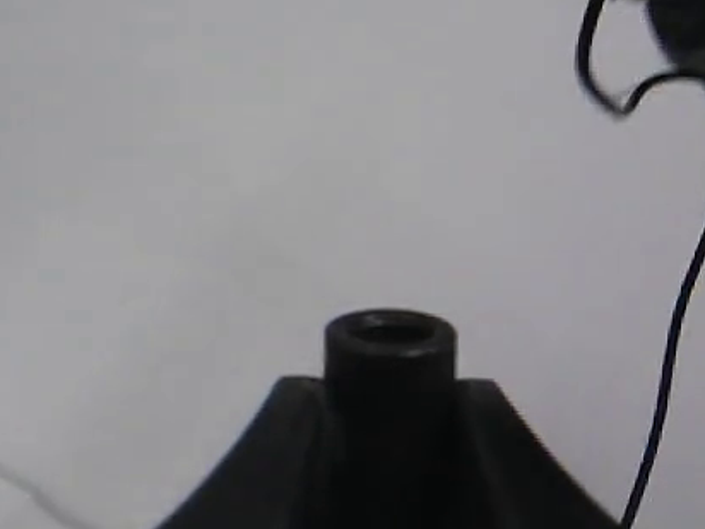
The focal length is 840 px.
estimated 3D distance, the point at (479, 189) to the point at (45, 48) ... 35.8 cm
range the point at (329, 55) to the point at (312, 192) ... 10.7 cm
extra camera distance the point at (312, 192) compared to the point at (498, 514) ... 57.6 cm
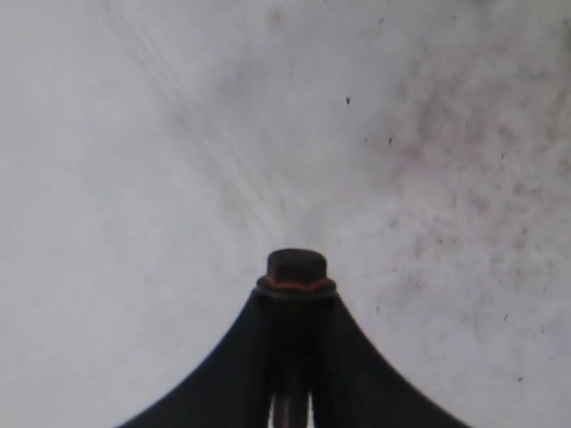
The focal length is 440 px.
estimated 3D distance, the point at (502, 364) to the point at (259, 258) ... 16.9 cm
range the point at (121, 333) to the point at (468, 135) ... 25.0 cm
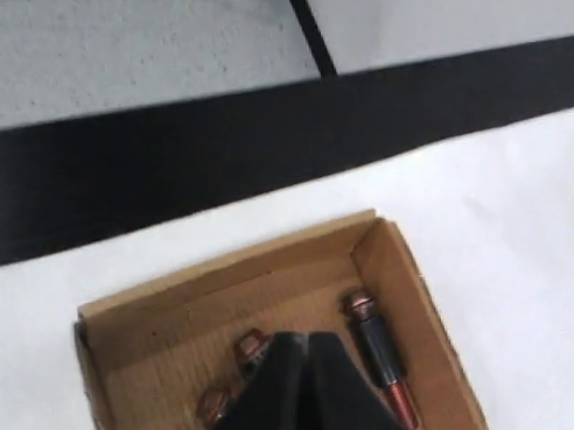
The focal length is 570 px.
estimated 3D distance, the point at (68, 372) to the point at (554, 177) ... 33.5 cm
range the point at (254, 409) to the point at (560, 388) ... 33.0 cm
